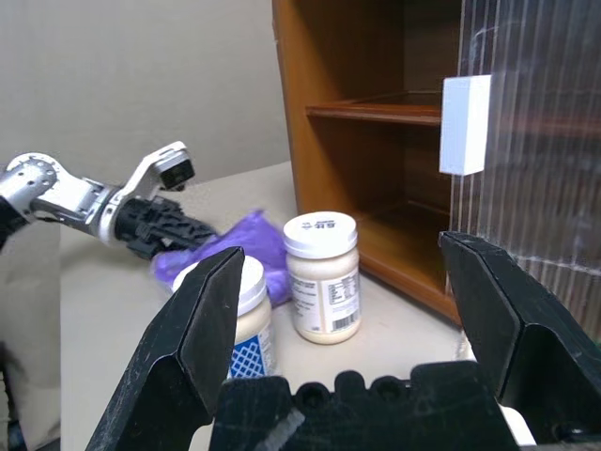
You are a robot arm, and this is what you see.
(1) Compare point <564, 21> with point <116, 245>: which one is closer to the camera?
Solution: point <564, 21>
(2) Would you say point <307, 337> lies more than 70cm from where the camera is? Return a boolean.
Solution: false
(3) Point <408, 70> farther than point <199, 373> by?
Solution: 36.5cm
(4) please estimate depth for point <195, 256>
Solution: 34.0cm
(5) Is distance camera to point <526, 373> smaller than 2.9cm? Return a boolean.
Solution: false
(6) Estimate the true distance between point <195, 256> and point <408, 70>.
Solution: 32.3cm
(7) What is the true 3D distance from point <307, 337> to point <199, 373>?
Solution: 21.6cm
